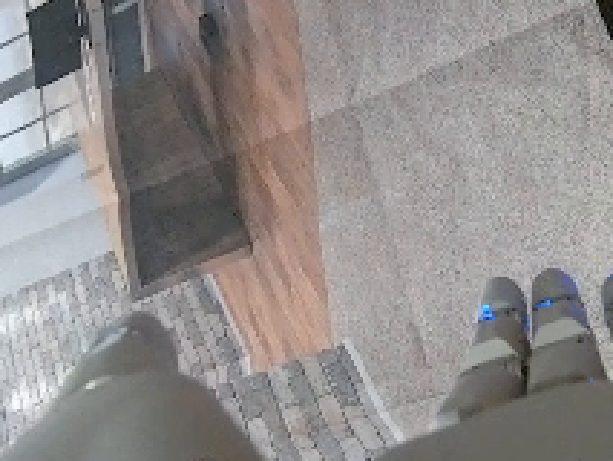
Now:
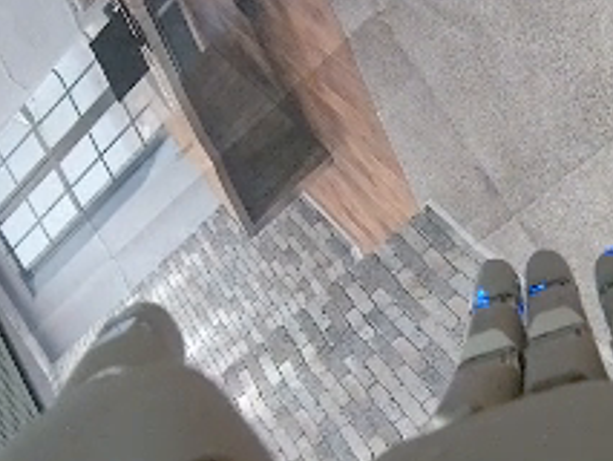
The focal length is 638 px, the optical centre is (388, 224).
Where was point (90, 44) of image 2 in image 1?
[26, 14]
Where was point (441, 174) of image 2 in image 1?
[369, 315]
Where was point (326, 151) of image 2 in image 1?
[249, 237]
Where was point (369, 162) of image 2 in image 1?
[293, 269]
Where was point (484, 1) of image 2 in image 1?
[472, 141]
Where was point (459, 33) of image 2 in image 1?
[433, 164]
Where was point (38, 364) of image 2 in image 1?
out of view
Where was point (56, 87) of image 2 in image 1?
out of view
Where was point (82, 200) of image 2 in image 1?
out of view
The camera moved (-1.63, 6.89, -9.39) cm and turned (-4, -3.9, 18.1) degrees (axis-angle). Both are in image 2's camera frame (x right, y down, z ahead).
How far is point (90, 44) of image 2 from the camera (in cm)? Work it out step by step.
Match in image 1: (26, 14)
Lens distortion: small, but non-square pixels can throw off triangulation
Estimated depth ≈ 72.0 cm
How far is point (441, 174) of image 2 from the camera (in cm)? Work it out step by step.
Match in image 1: (369, 315)
Lens distortion: small, but non-square pixels can throw off triangulation
Estimated depth ≈ 58.3 cm
